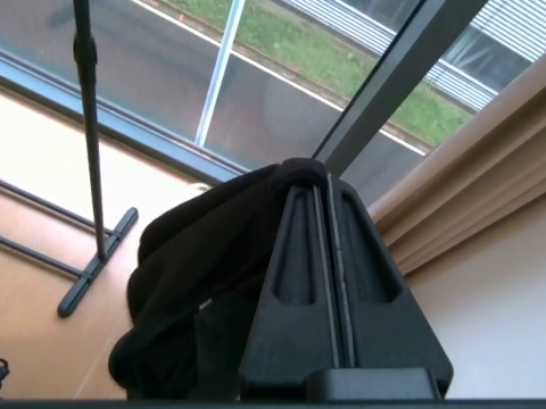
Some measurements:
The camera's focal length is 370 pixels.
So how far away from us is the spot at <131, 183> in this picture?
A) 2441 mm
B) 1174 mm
B

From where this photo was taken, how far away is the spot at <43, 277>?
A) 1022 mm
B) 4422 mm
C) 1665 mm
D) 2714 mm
A

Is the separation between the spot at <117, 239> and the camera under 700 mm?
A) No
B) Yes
A

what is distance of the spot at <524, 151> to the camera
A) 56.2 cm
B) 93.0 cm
A

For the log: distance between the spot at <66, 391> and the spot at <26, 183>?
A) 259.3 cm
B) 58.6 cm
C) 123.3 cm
B

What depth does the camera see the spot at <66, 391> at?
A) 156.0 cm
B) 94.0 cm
B

